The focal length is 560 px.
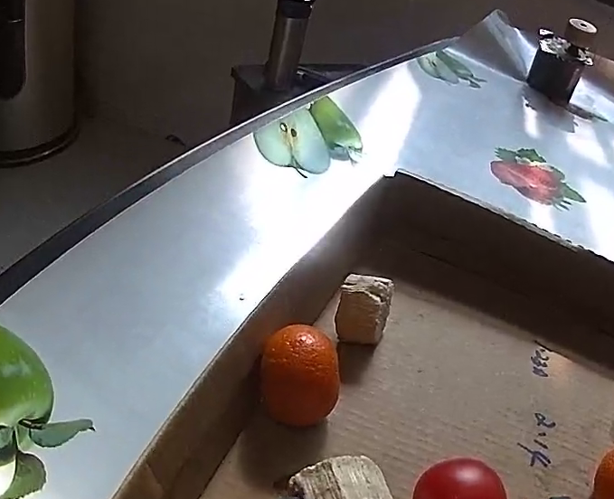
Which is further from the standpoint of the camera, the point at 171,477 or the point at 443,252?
the point at 443,252

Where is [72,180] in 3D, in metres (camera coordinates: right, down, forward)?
(-0.744, -0.243, 1.649)

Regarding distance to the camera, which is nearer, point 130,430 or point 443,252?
point 130,430

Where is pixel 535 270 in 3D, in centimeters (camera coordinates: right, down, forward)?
(11.2, 0.8, 25.8)

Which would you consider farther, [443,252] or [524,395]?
[443,252]

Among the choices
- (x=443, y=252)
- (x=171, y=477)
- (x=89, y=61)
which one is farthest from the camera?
(x=89, y=61)

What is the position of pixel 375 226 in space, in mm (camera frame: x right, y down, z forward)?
(34, -12, 275)

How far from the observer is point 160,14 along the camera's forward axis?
1.59 meters

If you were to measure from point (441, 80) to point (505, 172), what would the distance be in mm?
154

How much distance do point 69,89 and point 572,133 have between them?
5.649ft

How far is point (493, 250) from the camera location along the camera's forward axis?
0.866 feet

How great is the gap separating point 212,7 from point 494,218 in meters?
1.48

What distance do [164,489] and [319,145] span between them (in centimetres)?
23.8

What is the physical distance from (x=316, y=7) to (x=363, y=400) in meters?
1.36

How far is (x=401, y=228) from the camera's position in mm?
279

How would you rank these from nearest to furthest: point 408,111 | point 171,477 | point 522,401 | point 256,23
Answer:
point 171,477, point 522,401, point 408,111, point 256,23

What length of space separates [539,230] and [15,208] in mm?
1619

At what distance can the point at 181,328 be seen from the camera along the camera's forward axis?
21.7cm

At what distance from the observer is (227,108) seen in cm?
165.9

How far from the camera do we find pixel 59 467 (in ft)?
0.54

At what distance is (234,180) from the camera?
280 millimetres

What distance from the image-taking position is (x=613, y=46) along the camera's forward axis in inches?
41.71

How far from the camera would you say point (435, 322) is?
242 millimetres
